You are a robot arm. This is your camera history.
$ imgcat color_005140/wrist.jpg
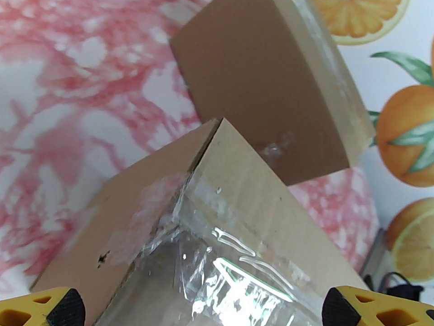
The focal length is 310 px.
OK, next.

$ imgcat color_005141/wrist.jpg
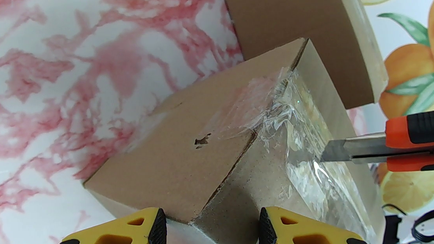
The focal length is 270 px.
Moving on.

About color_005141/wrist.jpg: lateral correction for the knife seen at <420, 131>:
Right
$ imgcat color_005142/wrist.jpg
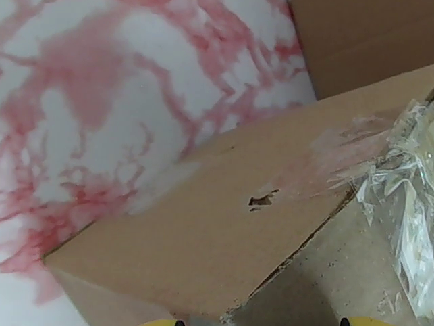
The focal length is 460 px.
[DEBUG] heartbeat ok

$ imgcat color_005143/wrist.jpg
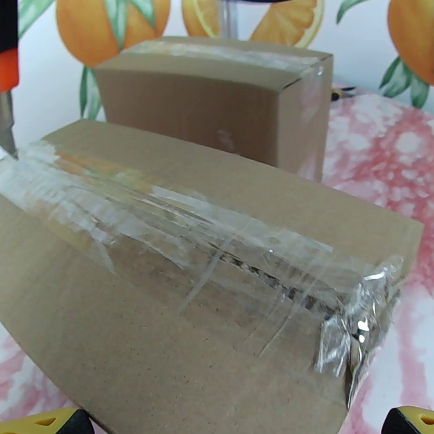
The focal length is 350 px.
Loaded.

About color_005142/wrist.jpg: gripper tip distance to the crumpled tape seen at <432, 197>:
6.4 cm
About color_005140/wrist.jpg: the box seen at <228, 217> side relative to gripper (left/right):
Right
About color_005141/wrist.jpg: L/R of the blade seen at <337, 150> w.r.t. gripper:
Right
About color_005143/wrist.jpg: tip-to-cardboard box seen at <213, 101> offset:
0.3 cm to the left, 7.6 cm up, 23.9 cm forward
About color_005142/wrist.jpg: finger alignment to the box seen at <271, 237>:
0.9 cm to the right, 1.0 cm up
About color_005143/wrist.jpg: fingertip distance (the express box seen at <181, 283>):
4.7 cm
